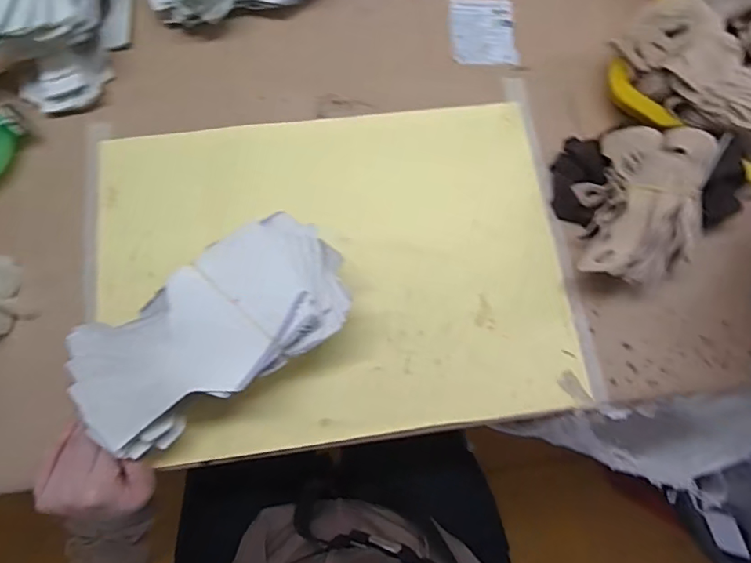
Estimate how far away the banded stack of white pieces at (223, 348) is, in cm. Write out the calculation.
Opposite edges: (80, 418), (341, 258)
Physical size ≈ 24.1 cm
Size in pixels = sqrt((341 - 80)^2 + (418 - 258)^2) = 306 px
Focal length ≈ 510 px
Distance from the camera = focal length * physical size / size in pixels = 510 * 24.1 / 306 = 40.2 cm
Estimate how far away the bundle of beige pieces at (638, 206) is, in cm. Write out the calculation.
Opposite edges: (646, 126), (646, 286)
Physical size ≈ 15.0 cm
Size in pixels = 286 - 126 = 160 px
Distance from the camera = focal length * physical size / size in pixels = 510 * 15.0 / 160 = 47.8 cm
